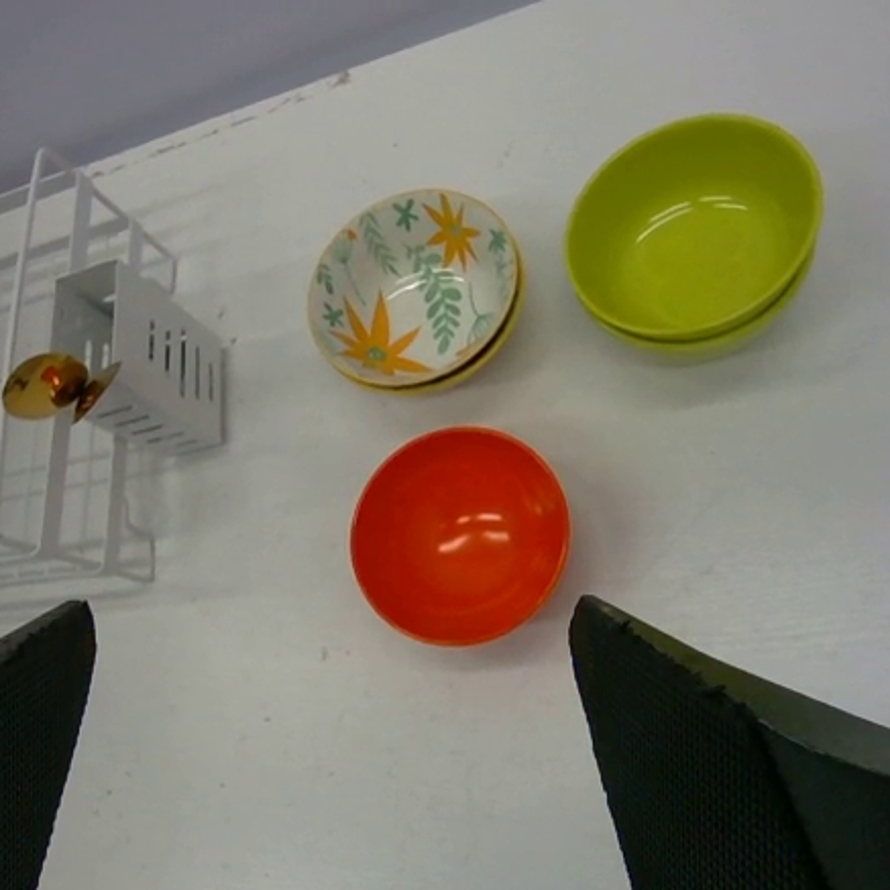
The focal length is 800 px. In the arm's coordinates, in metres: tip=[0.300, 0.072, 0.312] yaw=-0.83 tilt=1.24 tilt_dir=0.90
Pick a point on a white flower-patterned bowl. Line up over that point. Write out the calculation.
White flower-patterned bowl: pixel (416, 284)
Going straight down, the gripper lands at: (587, 710)
Offset right in the image ~ -0.073 m
Offset up in the image ~ 0.254 m
Image right, in the arm's axes = (cos(yaw), sin(yaw)) = (cos(-0.83), sin(-0.83)) = (0.675, -0.738)
Image up, in the arm's axes = (-sin(yaw), cos(yaw)) = (0.738, 0.675)
Move = offset right * image right + offset up * image up = -0.073 * (0.675, -0.738) + 0.254 * (0.738, 0.675) = (0.138, 0.225) m
New position = tip + move = (0.300, 0.072) + (0.138, 0.225) = (0.438, 0.297) m
Length of the move = sqrt(0.138**2 + 0.225**2) = 0.264 m
Already lined up (within 0.02 m)? 0.264 >= 0.02, so no
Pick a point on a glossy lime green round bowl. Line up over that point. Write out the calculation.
Glossy lime green round bowl: pixel (693, 229)
Going straight down, the gripper lands at: (587, 710)
Offset right in the image ~ 0.084 m
Offset up in the image ~ 0.240 m
Image right, in the arm's axes = (cos(yaw), sin(yaw)) = (cos(-0.83), sin(-0.83)) = (0.675, -0.738)
Image up, in the arm's axes = (-sin(yaw), cos(yaw)) = (0.738, 0.675)
Move = offset right * image right + offset up * image up = 0.084 * (0.675, -0.738) + 0.240 * (0.738, 0.675) = (0.234, 0.100) m
New position = tip + move = (0.300, 0.072) + (0.234, 0.100) = (0.534, 0.172) m
Length of the move = sqrt(0.234**2 + 0.100**2) = 0.254 m
Already lined up (within 0.02 m)? 0.254 >= 0.02, so no
